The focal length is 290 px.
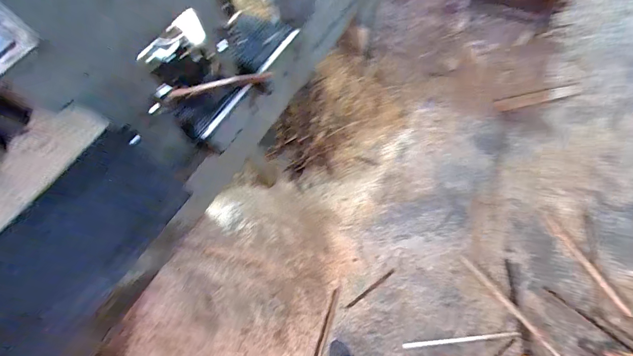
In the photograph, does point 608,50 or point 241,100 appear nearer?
point 241,100

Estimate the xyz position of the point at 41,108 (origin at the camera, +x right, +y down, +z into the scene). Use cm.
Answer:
(-43.4, -11.0, 45.3)

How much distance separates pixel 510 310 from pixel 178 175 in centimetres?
136.9

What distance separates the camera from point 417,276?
1271mm

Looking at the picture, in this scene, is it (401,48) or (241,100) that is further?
(401,48)

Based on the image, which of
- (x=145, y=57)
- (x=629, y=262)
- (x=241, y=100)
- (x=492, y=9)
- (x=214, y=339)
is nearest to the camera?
(x=145, y=57)

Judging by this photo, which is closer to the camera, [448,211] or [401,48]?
[448,211]

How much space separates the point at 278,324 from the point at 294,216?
430 millimetres

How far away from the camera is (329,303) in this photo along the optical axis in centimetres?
123.0

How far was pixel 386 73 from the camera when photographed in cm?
163.4

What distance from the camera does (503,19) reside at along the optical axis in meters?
1.570

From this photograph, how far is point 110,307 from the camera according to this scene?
0.772 metres

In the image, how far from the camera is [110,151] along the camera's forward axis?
531mm

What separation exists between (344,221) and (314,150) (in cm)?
36.9

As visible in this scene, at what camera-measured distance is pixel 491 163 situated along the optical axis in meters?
1.414

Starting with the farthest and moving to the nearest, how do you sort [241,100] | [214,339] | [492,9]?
[492,9] > [214,339] > [241,100]

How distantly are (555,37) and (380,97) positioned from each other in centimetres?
111.0

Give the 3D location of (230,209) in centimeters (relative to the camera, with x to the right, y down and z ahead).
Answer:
(-31.1, 11.2, 103.5)

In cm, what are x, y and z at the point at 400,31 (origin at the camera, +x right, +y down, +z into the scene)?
(46.9, -82.1, 160.6)

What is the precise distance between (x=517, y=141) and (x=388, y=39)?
880 millimetres

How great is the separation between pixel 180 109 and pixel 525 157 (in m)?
1.633

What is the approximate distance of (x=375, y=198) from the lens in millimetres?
1405

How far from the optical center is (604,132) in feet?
4.515
